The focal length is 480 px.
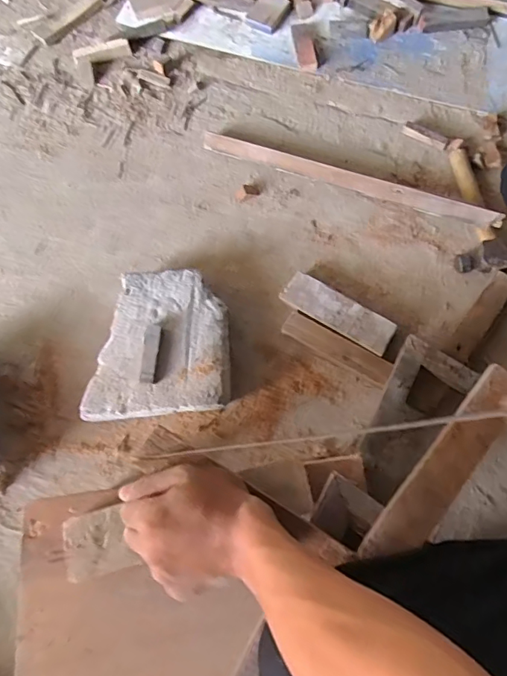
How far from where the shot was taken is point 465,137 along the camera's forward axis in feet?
2.543

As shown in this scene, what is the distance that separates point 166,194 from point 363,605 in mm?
706

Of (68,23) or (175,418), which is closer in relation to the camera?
(175,418)

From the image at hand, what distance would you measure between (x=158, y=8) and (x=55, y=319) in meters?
0.619

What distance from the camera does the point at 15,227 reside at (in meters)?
0.817

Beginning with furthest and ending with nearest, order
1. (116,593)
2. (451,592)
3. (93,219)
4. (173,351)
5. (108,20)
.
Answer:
(108,20), (93,219), (173,351), (116,593), (451,592)

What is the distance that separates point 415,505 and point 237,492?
0.149 metres

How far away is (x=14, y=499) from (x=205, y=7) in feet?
2.939

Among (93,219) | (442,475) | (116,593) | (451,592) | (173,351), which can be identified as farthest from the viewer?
(93,219)

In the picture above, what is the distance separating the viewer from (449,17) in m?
0.807

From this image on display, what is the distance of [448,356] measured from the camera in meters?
0.660

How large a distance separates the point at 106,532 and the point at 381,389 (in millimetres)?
403

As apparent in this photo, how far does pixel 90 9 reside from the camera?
2.946 ft

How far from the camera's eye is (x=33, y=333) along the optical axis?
772 millimetres

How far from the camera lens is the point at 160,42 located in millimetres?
866

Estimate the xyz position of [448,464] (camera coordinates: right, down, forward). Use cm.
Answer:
(16.8, 10.7, 41.5)

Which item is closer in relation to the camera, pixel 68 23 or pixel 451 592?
pixel 451 592

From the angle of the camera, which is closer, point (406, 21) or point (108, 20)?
point (406, 21)

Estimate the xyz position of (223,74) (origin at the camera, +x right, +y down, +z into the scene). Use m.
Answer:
(-0.055, -0.493, 0.852)

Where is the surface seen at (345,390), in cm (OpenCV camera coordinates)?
(13.5, 7.4, 70.5)

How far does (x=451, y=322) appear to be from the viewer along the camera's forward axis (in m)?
0.704

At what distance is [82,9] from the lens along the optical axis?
89.3 centimetres

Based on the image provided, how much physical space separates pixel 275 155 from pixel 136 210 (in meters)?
0.252
